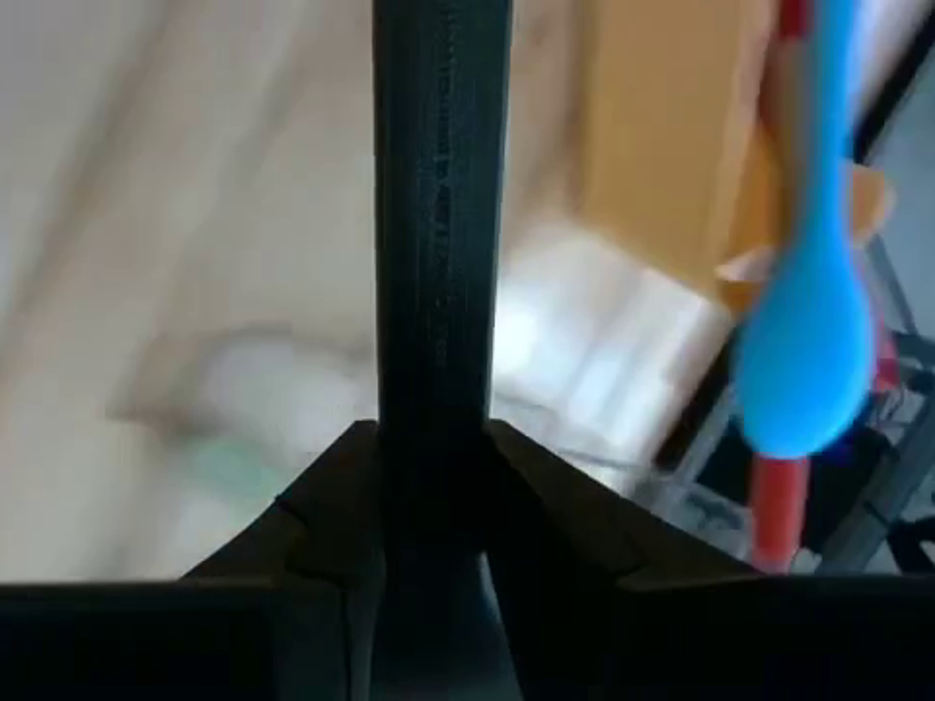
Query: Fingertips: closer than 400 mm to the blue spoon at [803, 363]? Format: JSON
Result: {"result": true}
